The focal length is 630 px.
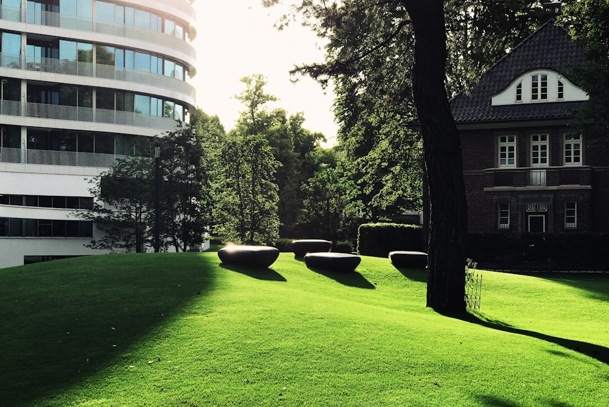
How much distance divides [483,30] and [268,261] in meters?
9.39

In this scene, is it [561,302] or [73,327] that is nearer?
[73,327]

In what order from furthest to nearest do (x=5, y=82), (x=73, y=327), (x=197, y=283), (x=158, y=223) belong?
(x=5, y=82)
(x=158, y=223)
(x=197, y=283)
(x=73, y=327)

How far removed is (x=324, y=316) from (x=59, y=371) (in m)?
4.87

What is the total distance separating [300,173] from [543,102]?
42179 millimetres

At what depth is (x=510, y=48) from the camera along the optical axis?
38.0 metres

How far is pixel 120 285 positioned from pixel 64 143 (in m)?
33.9

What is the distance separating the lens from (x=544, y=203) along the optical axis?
35.6 m

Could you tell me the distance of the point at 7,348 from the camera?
9.77 m

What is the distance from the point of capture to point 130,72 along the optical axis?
46.8 meters

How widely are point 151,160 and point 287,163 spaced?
3446 centimetres

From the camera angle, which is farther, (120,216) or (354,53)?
(120,216)

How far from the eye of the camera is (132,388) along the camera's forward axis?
7.86 meters

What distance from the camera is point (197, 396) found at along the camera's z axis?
7602mm

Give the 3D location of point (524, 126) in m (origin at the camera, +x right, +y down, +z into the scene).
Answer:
(12.39, -4.33, 35.72)

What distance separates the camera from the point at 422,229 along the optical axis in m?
34.2

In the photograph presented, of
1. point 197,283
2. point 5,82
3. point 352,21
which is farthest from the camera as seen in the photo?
point 5,82

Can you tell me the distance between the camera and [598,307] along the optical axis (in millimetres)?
18234

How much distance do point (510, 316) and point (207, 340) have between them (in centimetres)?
981

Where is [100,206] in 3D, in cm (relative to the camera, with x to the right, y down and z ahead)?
(-1216, 18, 3766)

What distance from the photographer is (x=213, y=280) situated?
15500mm

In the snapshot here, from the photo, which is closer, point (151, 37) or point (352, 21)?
point (352, 21)

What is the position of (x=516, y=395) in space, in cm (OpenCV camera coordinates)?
(274, 248, 820)
